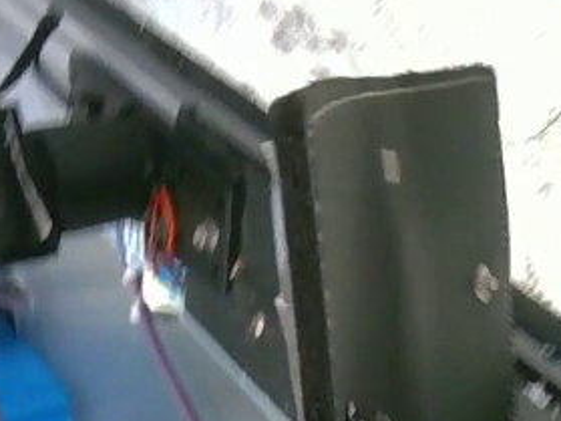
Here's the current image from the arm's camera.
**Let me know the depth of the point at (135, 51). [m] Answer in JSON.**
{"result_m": 0.515}

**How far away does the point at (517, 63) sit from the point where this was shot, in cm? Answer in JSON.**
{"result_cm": 28.2}

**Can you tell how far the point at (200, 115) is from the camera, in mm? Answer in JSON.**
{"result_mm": 462}

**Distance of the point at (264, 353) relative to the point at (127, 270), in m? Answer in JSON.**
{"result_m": 0.171}

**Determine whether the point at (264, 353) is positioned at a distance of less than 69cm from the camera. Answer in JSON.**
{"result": true}

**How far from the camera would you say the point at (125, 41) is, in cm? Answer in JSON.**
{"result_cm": 52.8}

